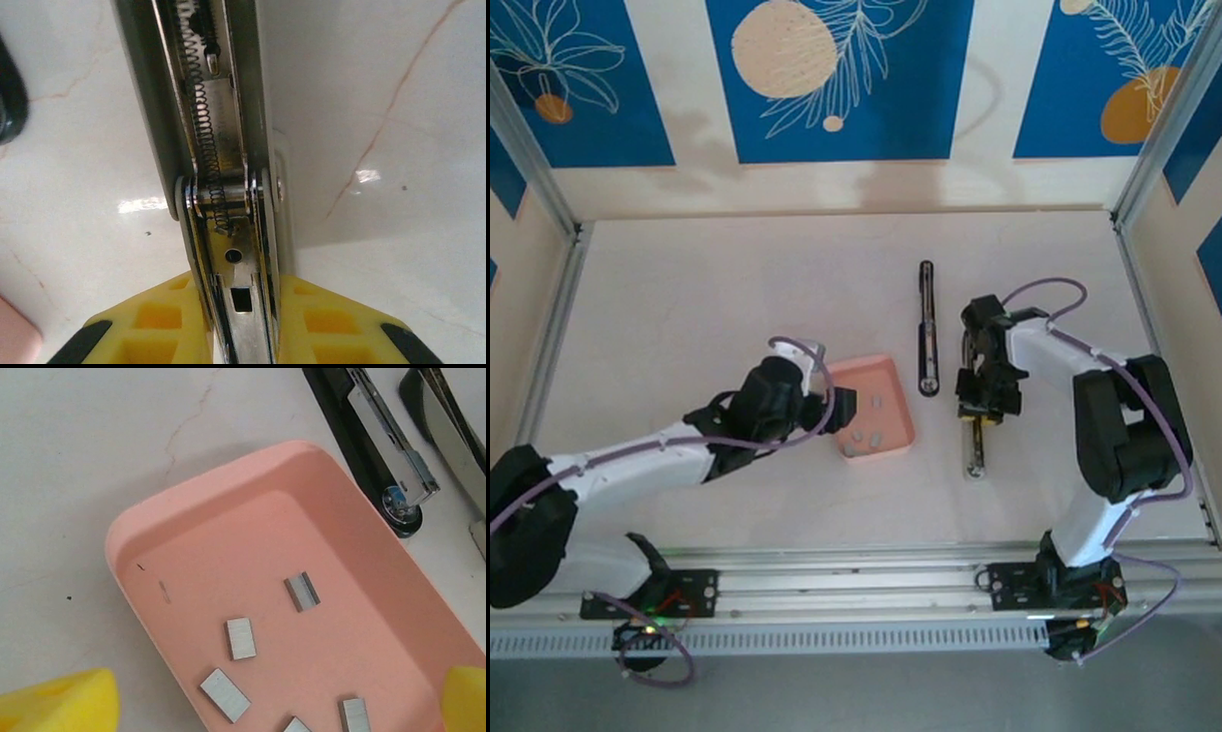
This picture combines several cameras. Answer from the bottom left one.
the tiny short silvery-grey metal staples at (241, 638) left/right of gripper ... Left
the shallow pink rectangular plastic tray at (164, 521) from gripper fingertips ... 12.6 cm
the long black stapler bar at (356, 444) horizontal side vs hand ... Right
